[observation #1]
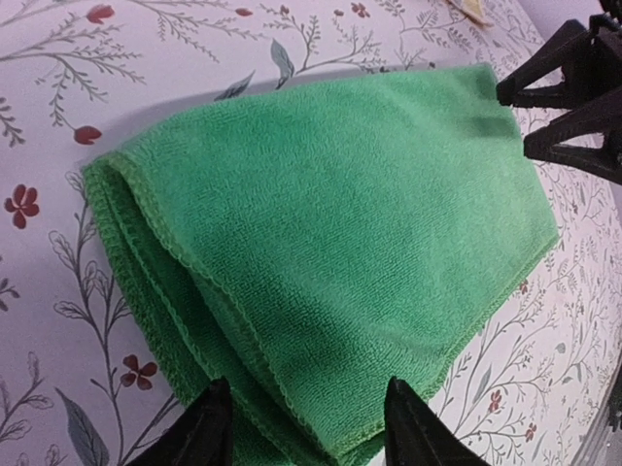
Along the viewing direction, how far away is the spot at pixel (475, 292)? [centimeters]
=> Relative to the camera, the spot at pixel (475, 292) sits at a depth of 16.2 cm.
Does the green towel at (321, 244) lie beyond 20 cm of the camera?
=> No.
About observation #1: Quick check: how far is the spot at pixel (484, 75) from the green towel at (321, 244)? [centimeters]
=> Taking depth into account, the spot at pixel (484, 75) and the green towel at (321, 244) are 19.2 cm apart.
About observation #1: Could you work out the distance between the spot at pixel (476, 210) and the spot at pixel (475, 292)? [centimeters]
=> From the spot at pixel (476, 210) to the spot at pixel (475, 292) it is 4.9 cm.
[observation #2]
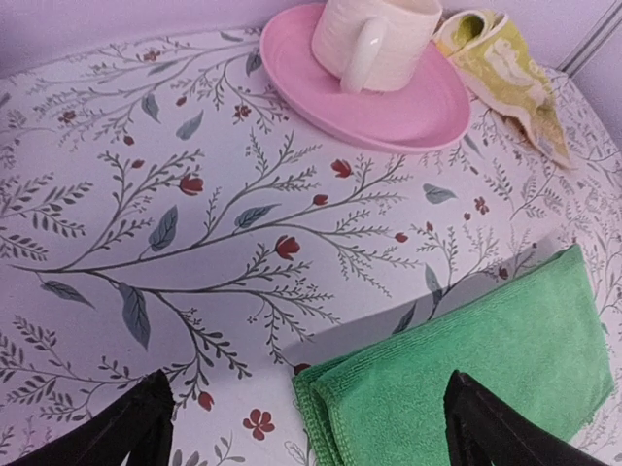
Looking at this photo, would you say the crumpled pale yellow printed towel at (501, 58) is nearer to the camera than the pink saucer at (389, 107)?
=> No.
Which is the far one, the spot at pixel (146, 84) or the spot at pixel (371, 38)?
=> Of the spot at pixel (146, 84) and the spot at pixel (371, 38), the more distant from the viewpoint is the spot at pixel (146, 84).
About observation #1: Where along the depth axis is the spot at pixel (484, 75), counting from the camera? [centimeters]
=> Measured from the camera, the spot at pixel (484, 75) is 20.6 cm away.
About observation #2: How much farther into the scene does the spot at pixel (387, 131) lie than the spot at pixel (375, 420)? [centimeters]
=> The spot at pixel (387, 131) is farther from the camera than the spot at pixel (375, 420) by 9.7 cm.
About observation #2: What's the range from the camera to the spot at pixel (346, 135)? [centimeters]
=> The spot at pixel (346, 135) appears at a camera distance of 22.5 cm.
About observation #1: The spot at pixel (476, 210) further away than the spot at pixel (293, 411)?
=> Yes.
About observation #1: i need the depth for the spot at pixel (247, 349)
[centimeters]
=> Measured from the camera, the spot at pixel (247, 349) is 10.1 cm away.
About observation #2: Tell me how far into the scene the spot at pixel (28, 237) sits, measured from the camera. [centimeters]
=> The picture puts the spot at pixel (28, 237) at a depth of 16.3 cm.
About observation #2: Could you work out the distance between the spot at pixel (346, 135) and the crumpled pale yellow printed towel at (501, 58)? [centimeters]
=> The spot at pixel (346, 135) and the crumpled pale yellow printed towel at (501, 58) sit about 32.4 cm from each other.
